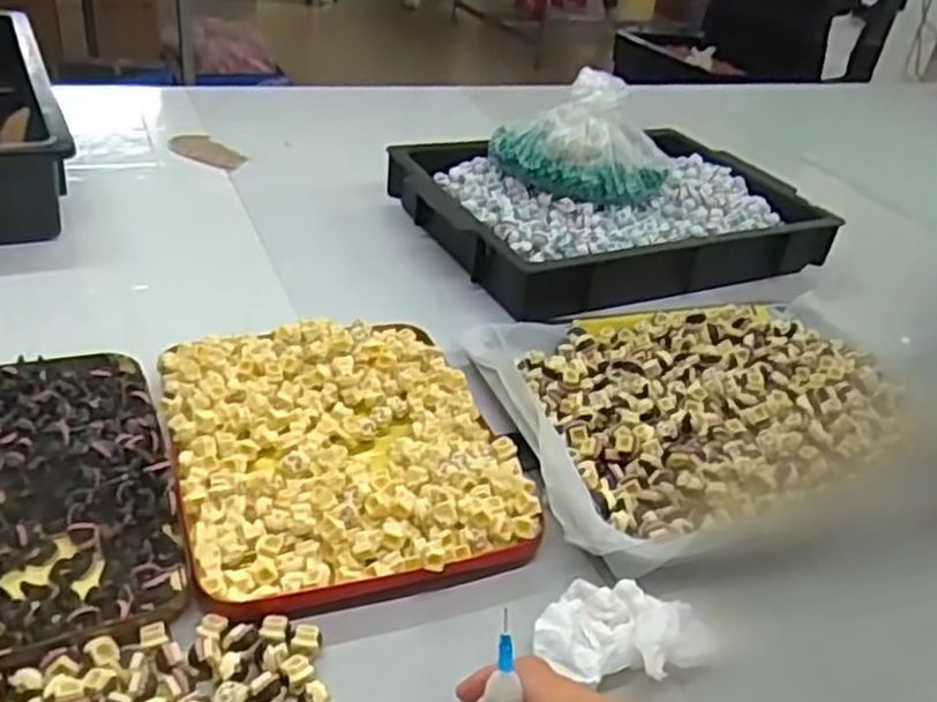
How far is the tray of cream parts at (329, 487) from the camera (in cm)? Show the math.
Edges: (180, 509), (516, 446)
Physical size ~ 22.0 cm
Size in the image = sqrt((516 - 180)**2 + (509 - 446)**2) = 342 px
Focal length ~ 830 px
Depth = focal length * physical size / size in the image = 830 * 22.0 / 342 = 53.4 cm
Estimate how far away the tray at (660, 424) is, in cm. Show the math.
Edges: (506, 413), (910, 413)
Physical size ~ 29.8 cm
Size in the image = 910 - 506 = 404 px
Depth = focal length * physical size / size in the image = 830 * 29.8 / 404 = 61.2 cm
